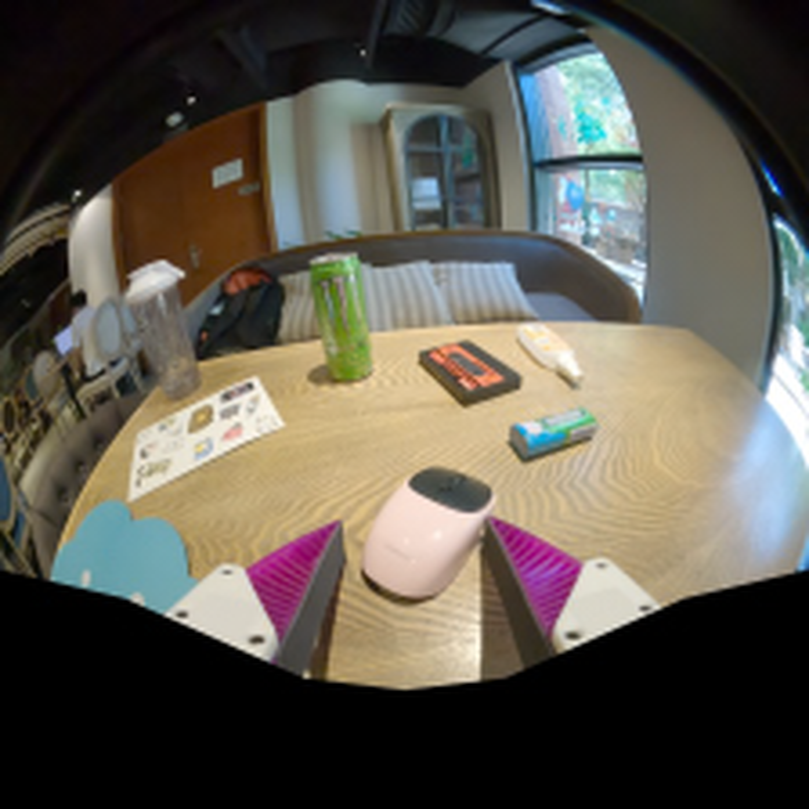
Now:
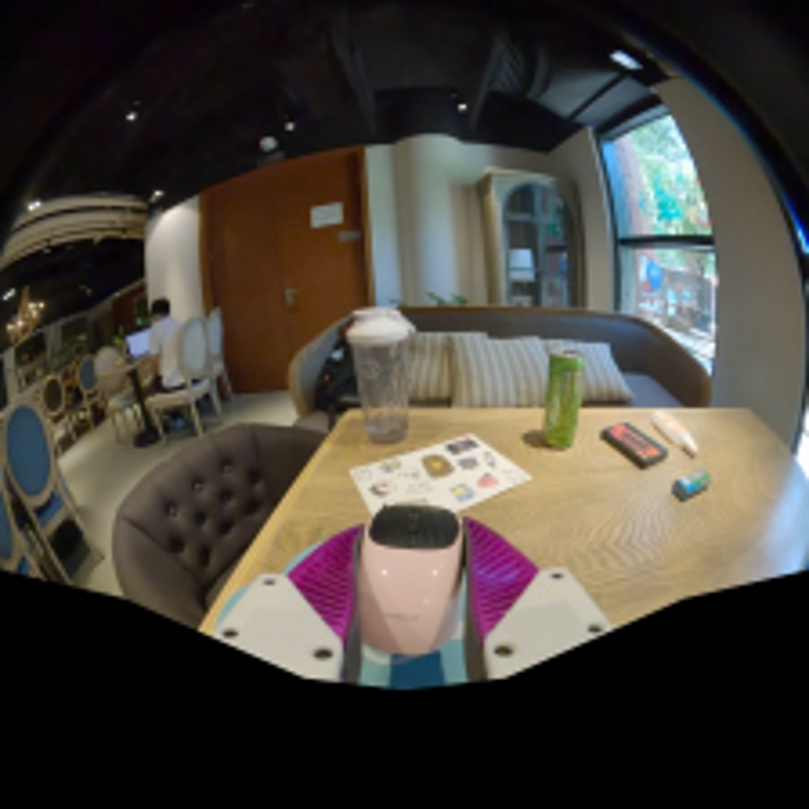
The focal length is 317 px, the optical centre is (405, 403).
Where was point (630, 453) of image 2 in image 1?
[448, 382]
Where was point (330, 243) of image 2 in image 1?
[231, 200]
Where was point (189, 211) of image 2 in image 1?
[104, 199]
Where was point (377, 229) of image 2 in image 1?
[276, 177]
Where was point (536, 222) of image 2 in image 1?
[442, 151]
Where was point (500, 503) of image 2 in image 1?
[230, 461]
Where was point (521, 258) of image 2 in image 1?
[426, 187]
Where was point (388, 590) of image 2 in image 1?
out of view
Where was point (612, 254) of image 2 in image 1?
[527, 178]
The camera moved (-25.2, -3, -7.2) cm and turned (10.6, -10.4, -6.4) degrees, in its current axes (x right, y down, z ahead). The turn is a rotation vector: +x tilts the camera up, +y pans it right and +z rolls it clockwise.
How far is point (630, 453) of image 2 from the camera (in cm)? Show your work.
In image 1: (448, 382)
Lens distortion: too large to triangulate
Estimated depth ≈ 41.1 cm
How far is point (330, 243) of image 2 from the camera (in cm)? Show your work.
In image 1: (231, 200)
Lens distortion: too large to triangulate
Estimated depth ≈ 275.2 cm
